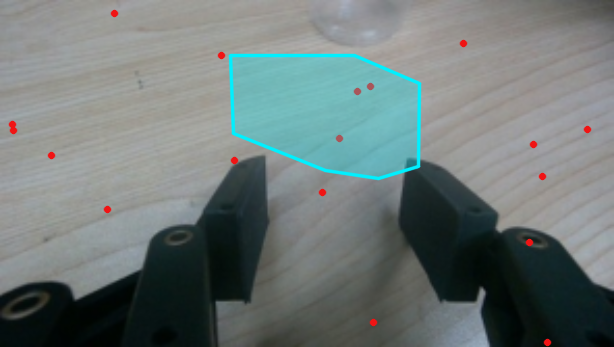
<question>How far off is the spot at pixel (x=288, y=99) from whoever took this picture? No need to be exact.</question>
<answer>About 5 inches from the camera.</answer>
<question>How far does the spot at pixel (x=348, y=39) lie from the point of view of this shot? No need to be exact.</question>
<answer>The spot at pixel (x=348, y=39) sits about 6 inches away.</answer>
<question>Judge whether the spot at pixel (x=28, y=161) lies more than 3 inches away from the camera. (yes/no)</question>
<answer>yes</answer>
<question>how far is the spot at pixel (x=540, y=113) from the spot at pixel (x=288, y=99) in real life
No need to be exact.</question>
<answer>Roughly 4 inches in a straight line.</answer>
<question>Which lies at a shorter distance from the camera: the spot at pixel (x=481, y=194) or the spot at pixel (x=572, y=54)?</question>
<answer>The closer one is the spot at pixel (x=481, y=194).</answer>
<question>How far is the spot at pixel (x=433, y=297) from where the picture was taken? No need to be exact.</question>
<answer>The depth is 4 inches.</answer>
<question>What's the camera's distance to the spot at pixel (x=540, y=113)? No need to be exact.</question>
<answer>The camera is 5 inches from the spot at pixel (x=540, y=113).</answer>
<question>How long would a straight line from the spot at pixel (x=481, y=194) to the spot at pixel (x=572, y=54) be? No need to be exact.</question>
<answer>It's about 4 inches.</answer>
